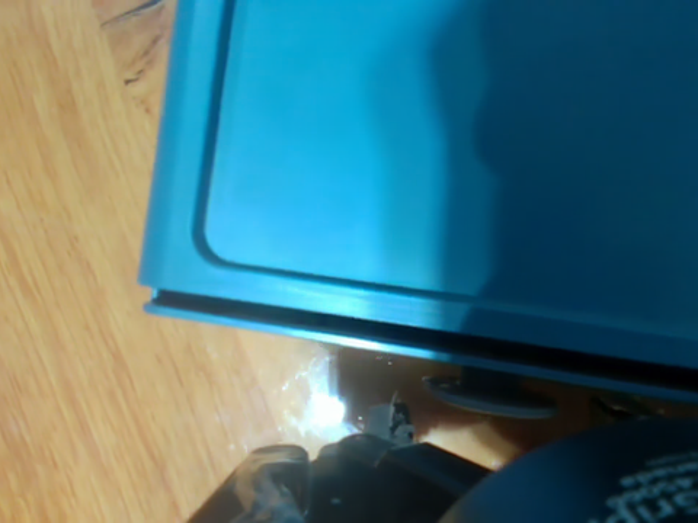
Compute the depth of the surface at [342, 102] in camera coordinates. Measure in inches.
6.8 in

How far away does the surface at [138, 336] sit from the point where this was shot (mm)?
251 mm

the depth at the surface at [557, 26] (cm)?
17.1 cm

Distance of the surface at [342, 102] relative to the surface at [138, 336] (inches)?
5.1 in

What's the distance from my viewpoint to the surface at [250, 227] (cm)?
17.2 cm

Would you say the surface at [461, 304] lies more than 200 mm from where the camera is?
no

